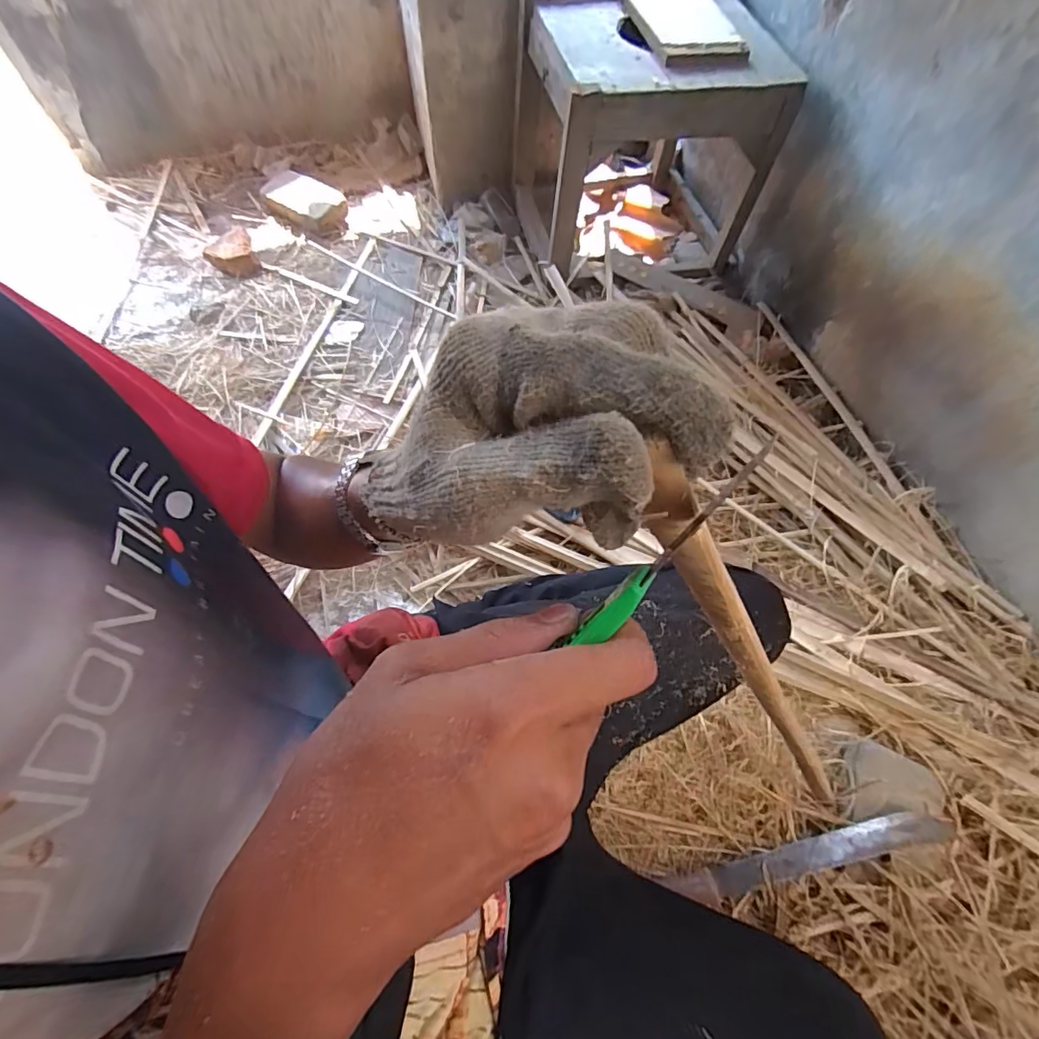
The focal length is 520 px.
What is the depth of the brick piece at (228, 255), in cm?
122.7
